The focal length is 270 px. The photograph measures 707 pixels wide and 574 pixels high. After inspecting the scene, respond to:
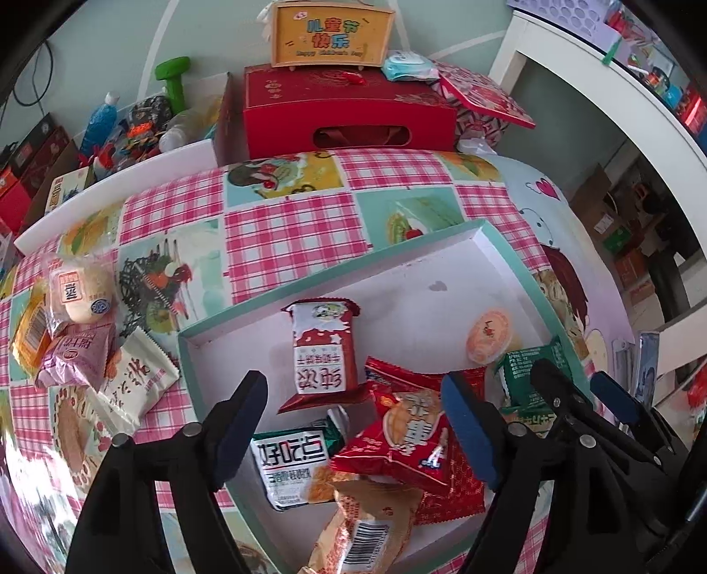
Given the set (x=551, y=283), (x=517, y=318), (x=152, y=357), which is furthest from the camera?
(x=551, y=283)

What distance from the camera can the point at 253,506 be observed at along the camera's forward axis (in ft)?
0.46

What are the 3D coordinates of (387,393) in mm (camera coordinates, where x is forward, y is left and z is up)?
(153, -21, -52)

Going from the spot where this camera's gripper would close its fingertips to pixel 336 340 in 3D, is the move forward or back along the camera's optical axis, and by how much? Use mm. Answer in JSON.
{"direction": "forward", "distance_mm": 48}

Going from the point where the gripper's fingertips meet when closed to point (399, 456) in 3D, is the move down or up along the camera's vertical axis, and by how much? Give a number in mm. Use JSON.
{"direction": "down", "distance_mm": 48}

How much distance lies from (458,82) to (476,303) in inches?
17.05

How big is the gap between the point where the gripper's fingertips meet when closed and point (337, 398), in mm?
43

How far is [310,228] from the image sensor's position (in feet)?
0.78

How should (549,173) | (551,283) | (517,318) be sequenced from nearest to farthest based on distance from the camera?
1. (517,318)
2. (551,283)
3. (549,173)

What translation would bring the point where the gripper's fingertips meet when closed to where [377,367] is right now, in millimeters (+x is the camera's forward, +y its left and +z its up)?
(50, -17, -8)

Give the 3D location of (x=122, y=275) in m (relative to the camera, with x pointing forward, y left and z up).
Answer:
(0.193, 0.224, 0.027)

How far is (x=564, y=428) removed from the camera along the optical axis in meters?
0.08

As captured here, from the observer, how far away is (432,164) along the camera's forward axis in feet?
0.94

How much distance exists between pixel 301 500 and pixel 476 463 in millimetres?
116

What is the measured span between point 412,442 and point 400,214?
20.8 centimetres

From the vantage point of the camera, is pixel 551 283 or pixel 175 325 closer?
pixel 175 325

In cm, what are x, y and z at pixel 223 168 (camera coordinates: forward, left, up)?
(25.1, 14.3, 15.1)

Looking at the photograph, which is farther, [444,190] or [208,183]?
[444,190]

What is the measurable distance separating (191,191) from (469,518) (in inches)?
15.66

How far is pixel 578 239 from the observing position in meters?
0.30

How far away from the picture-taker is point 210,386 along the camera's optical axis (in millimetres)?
175

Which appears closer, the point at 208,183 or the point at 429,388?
the point at 429,388

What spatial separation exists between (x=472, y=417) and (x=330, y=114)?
38.1 cm

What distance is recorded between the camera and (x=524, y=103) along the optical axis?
1.779 feet

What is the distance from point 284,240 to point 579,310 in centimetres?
33.9

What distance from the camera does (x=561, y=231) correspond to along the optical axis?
293 millimetres

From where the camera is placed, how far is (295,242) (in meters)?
0.23
